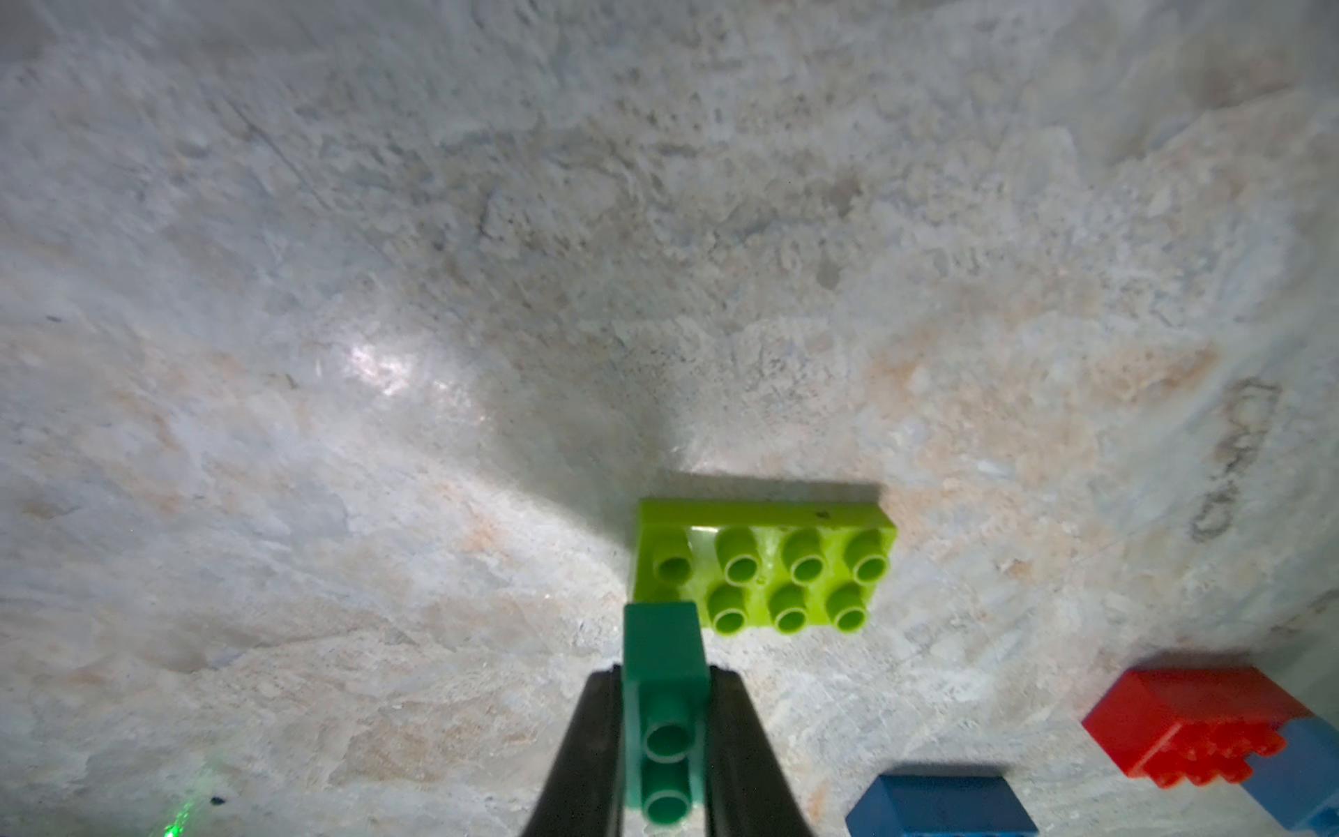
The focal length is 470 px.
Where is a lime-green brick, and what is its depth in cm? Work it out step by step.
Location: (783, 565)
Opposite edges: (637, 566), (887, 570)
Span in pixels = sqrt((887 - 637)^2 + (570 - 566)^2) = 250 px
Physical span: about 6.2 cm
Depth = focal length * physical span / span in pixels = 470 * 6.2 / 250 = 11.7 cm
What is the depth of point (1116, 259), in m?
0.100
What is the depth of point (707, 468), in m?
0.110
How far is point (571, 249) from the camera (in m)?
0.086
